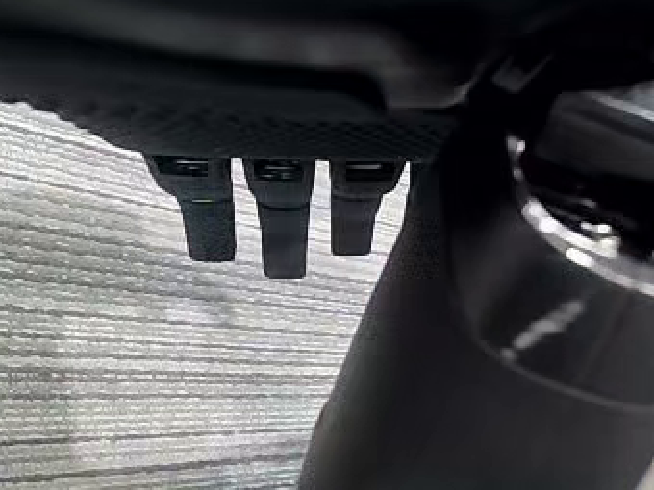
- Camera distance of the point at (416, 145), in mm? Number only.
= 78
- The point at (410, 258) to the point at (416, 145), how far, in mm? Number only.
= 22
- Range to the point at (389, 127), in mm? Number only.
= 73
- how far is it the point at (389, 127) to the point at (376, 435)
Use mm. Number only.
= 37
